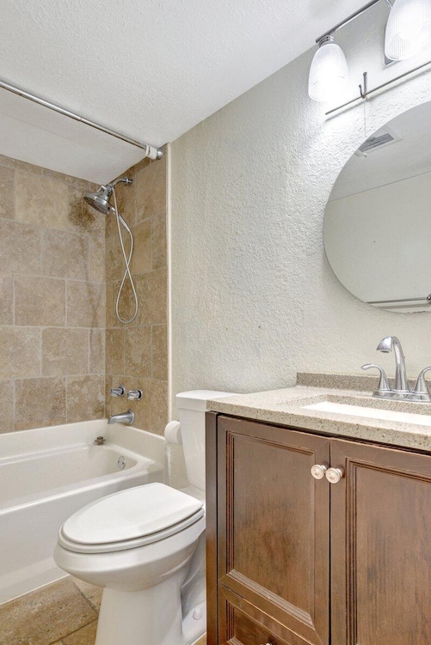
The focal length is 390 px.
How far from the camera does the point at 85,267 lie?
109 inches

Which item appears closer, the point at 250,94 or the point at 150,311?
the point at 250,94

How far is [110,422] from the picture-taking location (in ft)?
7.87

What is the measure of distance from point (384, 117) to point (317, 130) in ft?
0.88

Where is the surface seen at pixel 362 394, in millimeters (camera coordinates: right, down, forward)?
(482, 236, 1278)

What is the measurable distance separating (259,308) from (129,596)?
45.8 inches

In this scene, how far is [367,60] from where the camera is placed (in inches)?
53.2

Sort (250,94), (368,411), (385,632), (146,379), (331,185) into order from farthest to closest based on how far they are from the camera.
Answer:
(146,379)
(250,94)
(331,185)
(368,411)
(385,632)

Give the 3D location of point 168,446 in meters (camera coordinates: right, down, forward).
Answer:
(-0.26, 0.69, 2.19)

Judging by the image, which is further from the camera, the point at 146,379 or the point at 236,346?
the point at 146,379

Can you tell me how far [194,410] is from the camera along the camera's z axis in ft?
5.39

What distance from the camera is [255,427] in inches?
40.2

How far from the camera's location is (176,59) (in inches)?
63.2

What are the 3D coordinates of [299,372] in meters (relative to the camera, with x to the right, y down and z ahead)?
(0.33, 0.20, 1.54)

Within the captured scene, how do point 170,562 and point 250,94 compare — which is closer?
point 170,562

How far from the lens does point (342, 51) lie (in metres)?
1.42

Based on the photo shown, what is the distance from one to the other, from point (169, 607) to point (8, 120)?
235cm

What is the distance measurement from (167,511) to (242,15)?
180cm

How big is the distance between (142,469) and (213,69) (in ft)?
6.51

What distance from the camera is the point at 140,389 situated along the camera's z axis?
2.45 m

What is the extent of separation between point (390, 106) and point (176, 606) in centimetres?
188

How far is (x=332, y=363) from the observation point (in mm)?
1445

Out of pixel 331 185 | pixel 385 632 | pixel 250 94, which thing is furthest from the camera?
pixel 250 94
